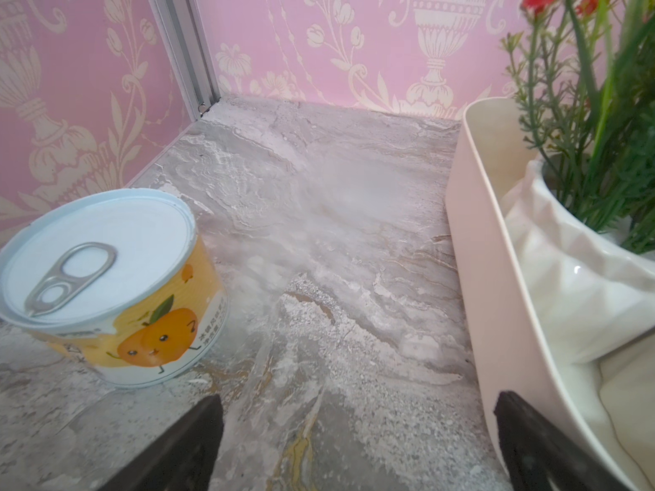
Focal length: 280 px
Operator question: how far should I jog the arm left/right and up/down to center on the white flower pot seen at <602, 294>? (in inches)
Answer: 4.0 to the right; 0.7 up
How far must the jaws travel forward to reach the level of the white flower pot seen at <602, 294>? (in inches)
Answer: 1.4
